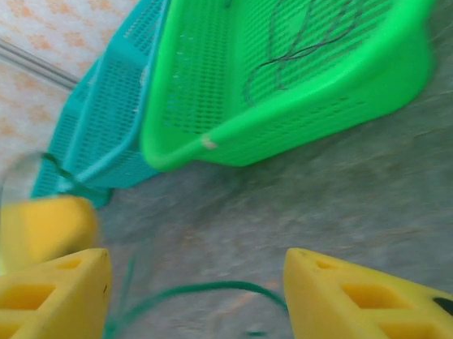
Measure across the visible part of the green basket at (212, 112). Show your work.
Actual size: about 25.8 cm
Opposite edges: (157, 61), (432, 61)
Size in the image = 432 - 157 = 275 px
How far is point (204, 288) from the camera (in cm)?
31.0
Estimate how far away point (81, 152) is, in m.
0.540
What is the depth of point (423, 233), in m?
0.184
